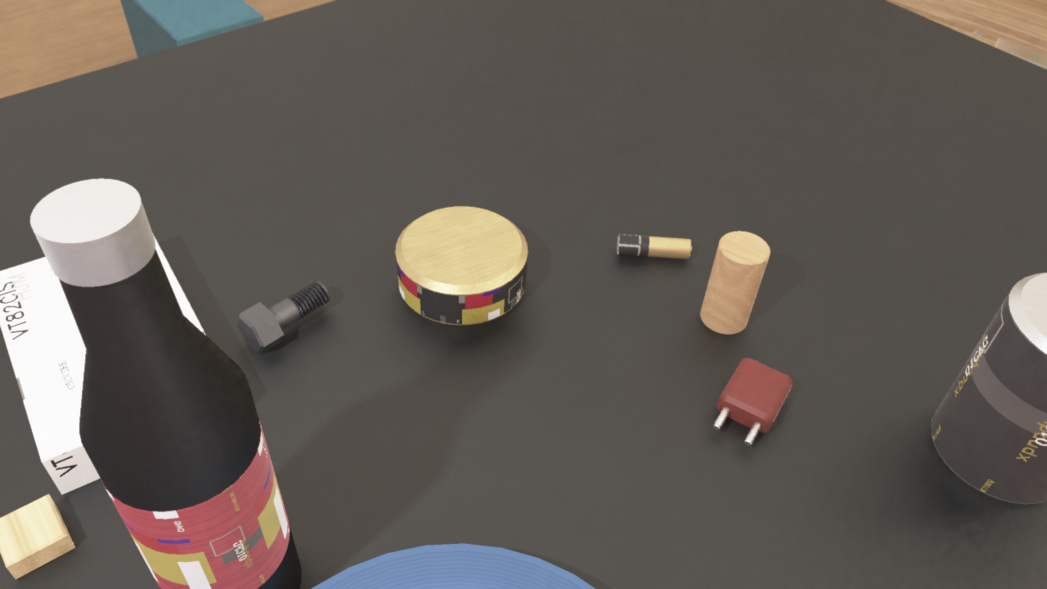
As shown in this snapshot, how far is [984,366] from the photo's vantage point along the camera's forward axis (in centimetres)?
43.5

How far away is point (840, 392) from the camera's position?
1.681ft

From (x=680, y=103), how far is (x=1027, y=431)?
413 millimetres

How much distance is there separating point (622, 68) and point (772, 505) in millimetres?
462

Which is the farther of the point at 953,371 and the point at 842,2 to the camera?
the point at 842,2

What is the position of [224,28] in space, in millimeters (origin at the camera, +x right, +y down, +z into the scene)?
(-648, -577, 1831)

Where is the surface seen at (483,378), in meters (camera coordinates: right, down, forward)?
(-0.024, 0.050, 0.508)

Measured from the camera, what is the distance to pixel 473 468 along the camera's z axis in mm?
462

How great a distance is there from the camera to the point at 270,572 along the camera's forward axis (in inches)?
14.52

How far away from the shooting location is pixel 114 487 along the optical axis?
0.301m

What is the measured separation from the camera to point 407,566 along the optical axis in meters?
0.401

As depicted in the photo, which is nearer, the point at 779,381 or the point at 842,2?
the point at 779,381

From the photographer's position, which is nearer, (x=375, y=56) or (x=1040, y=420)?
(x=1040, y=420)

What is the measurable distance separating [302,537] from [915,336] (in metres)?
0.398

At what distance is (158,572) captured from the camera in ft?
1.135

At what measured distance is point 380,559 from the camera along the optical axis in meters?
0.401

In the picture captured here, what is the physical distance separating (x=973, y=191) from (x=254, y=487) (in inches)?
23.22
